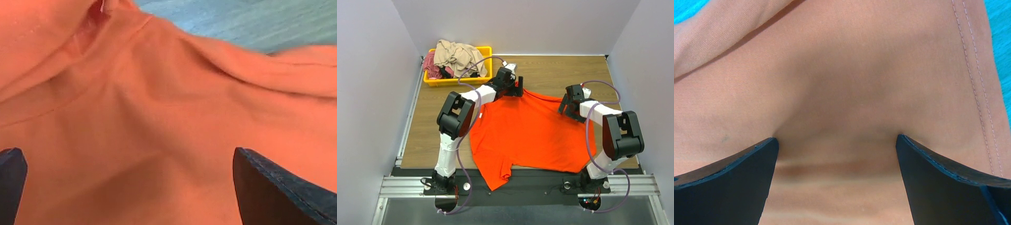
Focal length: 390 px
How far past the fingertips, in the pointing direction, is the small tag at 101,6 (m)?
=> 0.063 m
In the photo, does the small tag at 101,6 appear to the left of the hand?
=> yes
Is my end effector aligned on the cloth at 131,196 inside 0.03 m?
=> no
